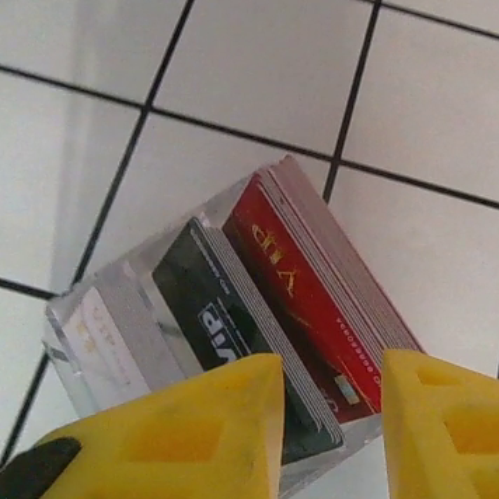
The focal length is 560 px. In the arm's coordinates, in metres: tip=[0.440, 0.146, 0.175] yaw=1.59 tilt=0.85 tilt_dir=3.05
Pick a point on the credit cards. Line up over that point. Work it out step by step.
Credit cards: pixel (306, 297)
Going straight down, the gripper lands at: (295, 390)
Offset right in the picture ≈ 0.004 m
Offset up in the picture ≈ 0.030 m
Picture right, in the arm's axes = (cos(yaw), sin(yaw)) = (cos(1.59), sin(1.59)) = (-0.019, 1.000)
Picture up, in the arm's axes = (-sin(yaw), cos(yaw)) = (-1.000, -0.019)
Move = offset right * picture right + offset up * picture up = 0.004 * (-0.019, 1.000) + 0.030 * (-1.000, -0.019) = (-0.030, 0.003) m
New position = tip + move = (0.440, 0.146) + (-0.030, 0.003) = (0.410, 0.149) m
Length of the move = sqrt((-0.030)^2 + 0.003^2) = 0.030 m
Lined up before moving (within 0.02 m)? 0.030 >= 0.02, so no
